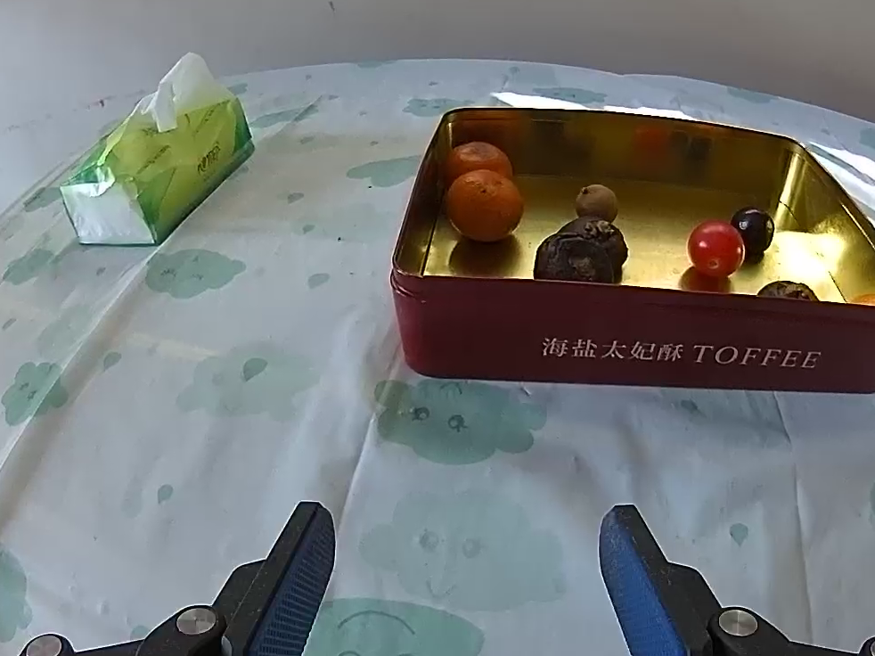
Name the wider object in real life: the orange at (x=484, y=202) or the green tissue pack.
the green tissue pack
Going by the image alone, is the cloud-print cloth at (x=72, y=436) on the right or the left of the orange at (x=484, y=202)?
left
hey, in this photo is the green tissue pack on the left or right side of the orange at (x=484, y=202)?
left
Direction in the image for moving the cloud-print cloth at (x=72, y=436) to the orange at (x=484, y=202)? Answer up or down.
up
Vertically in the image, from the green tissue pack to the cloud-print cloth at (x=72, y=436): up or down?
down
